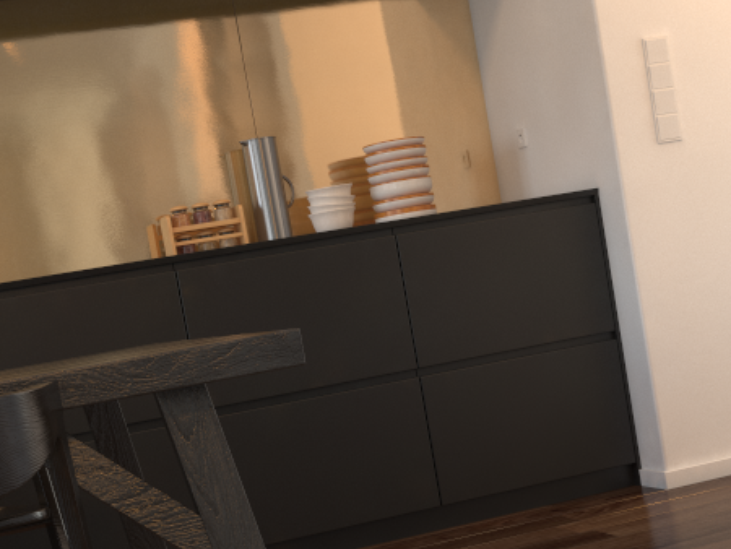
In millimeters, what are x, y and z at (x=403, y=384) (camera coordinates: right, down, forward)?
(107, 308, 4018)

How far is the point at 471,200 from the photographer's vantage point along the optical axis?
4.88 m

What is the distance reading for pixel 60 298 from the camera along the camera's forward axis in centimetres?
375

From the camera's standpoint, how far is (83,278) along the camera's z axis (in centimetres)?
379

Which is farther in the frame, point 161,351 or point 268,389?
point 268,389

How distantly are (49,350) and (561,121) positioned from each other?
5.55ft

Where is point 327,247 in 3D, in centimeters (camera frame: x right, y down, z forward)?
(-10, -7, 398)

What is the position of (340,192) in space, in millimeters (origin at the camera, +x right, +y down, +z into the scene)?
(-77, -249, 4480)

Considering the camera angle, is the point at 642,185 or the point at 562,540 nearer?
the point at 562,540

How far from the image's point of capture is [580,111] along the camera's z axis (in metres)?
4.27

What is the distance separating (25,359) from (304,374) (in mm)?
748

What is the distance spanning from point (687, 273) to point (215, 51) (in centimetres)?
164

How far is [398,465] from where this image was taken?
4.00 m

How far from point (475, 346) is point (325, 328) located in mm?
445

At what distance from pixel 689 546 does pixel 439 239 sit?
47.6 inches

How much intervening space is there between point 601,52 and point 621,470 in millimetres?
1212

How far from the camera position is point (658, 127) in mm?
4139

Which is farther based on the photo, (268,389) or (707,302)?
(707,302)

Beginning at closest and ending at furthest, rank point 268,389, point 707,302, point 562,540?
point 562,540 < point 268,389 < point 707,302

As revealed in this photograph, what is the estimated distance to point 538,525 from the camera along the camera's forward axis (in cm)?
387

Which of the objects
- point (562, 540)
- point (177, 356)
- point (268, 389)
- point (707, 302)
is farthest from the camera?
point (707, 302)

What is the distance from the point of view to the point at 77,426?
374 cm

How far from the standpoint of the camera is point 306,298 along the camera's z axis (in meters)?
3.95
